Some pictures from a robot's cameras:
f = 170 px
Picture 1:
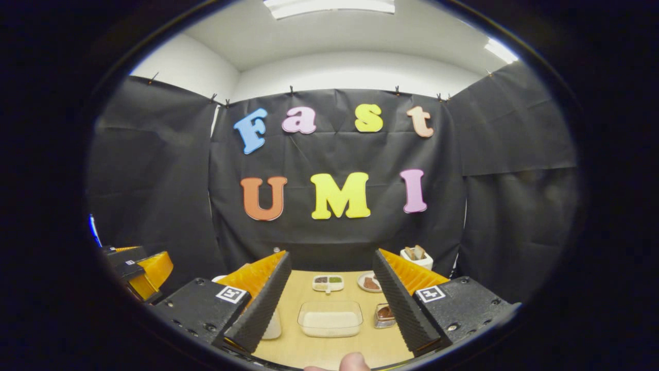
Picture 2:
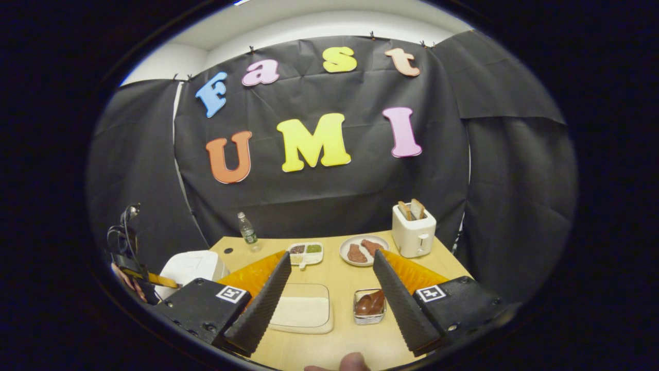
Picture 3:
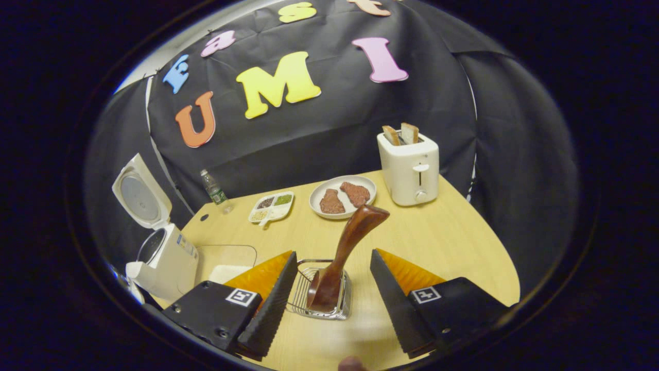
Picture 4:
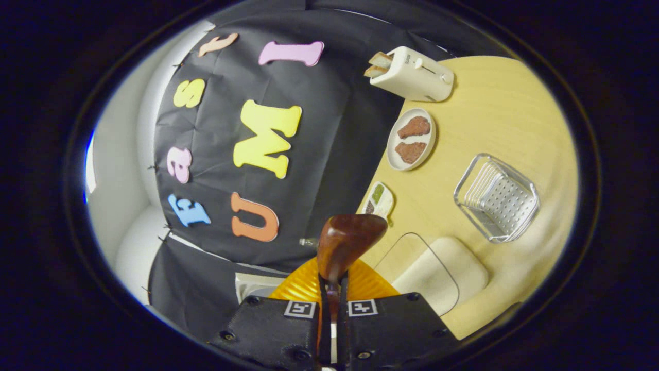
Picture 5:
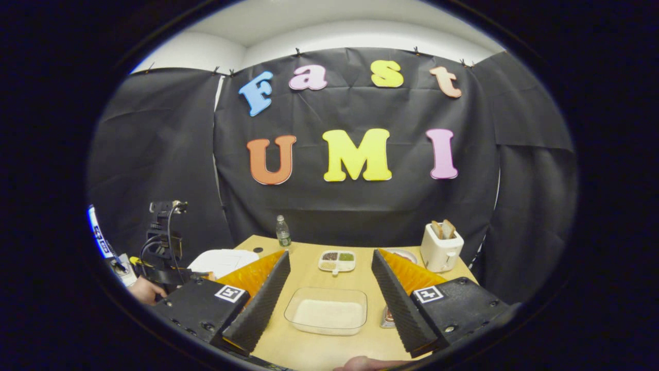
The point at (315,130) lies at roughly 32.9 inches from the camera.
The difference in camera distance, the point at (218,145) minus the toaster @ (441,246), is 16.8 inches.
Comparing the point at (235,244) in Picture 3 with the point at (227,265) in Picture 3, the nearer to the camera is the point at (227,265) in Picture 3.
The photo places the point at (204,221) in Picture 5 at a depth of 30.3 inches.
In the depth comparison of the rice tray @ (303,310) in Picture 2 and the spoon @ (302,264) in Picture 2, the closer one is the rice tray.
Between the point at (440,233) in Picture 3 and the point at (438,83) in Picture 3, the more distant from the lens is the point at (438,83) in Picture 3.
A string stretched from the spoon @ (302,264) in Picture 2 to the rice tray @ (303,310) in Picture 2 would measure 9.9 inches.
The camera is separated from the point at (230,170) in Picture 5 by 35.8 inches.
